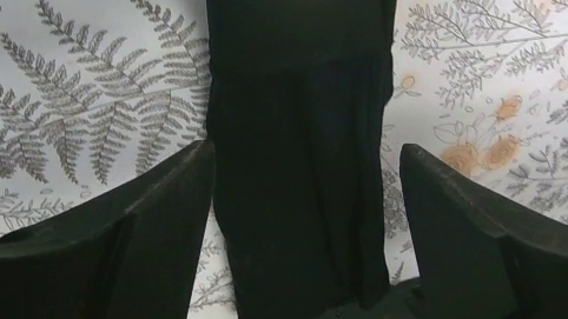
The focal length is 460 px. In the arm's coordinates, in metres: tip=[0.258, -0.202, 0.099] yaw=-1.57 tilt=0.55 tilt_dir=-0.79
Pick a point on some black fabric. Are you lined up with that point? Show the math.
Black fabric: pixel (302, 33)
Spot straight below the gripper: (252, 78)
Gap right in the image: about 0.022 m
Gap up in the image: about 0.018 m
Image right, in the arm's axes = (cos(yaw), sin(yaw)) = (cos(-1.57), sin(-1.57)) = (0.001, -1.000)
Image up, in the arm's axes = (-sin(yaw), cos(yaw)) = (1.000, 0.001)
Move = gap right * image right + gap up * image up = 0.022 * (0.001, -1.000) + 0.018 * (1.000, 0.001) = (0.018, -0.022) m
New position = tip + move = (0.258, -0.202) + (0.018, -0.022) = (0.276, -0.224) m
Length of the move = sqrt(0.018^2 + (-0.022)^2) = 0.028 m
Lined up (within 0.02 m)? 0.028 >= 0.02, so no
